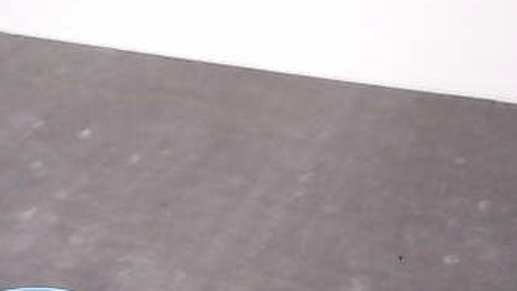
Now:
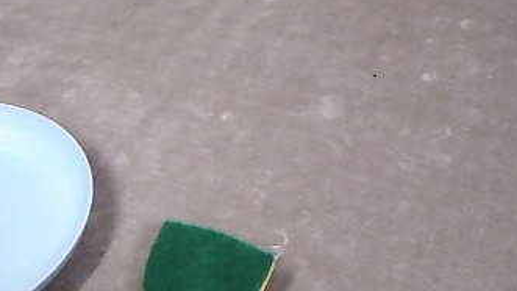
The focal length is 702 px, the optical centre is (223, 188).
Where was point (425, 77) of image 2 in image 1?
[447, 260]
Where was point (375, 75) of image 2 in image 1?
[401, 257]
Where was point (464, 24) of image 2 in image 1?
[483, 205]
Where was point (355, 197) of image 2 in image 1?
out of view
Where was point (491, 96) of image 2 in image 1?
[509, 280]
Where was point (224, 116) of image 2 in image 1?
out of view
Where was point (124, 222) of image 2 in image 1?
out of view
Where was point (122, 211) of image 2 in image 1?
out of view
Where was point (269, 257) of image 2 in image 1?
out of view
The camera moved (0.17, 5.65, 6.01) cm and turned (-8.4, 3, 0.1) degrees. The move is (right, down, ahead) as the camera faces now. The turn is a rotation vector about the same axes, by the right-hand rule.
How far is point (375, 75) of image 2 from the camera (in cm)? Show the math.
Match in image 1: (401, 257)
Lens distortion: small
Corrected for the turn = (401, 257) rotated by (8.4, -3, -0.1) degrees = (362, 153)
Disparity in y = 153 - 75 = 78 px
Pixels from centre = 153 - 188 = -35 px
Depth = (focal length · move down - pixels from centre · move ahead) / disparity = (702 · 5.65 - (-35) · 6.01) / 78 = (3966.3 - (-210.35)) / 78 = 4176.65 / 78 = 53.5 cm
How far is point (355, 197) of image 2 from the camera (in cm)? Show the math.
Match in image 1: out of view, so can't triangulate
Depth ≈ 45.3 cm
